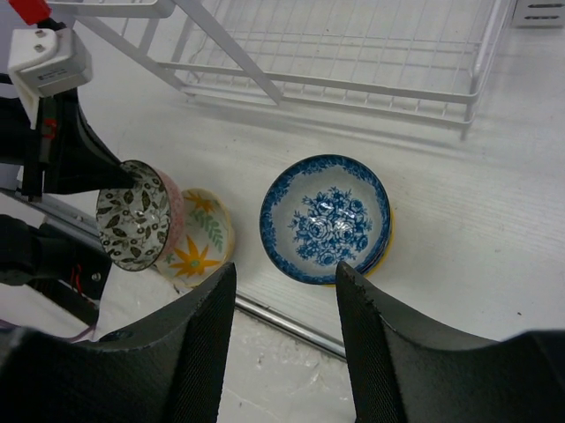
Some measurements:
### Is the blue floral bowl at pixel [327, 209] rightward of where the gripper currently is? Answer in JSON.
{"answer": true}

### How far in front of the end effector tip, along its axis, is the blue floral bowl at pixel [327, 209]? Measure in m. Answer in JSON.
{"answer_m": 0.143}

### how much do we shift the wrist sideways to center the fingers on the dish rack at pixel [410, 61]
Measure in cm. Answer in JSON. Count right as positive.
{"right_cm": 14.1}

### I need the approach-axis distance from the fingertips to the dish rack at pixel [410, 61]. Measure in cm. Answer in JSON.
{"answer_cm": 31.1}

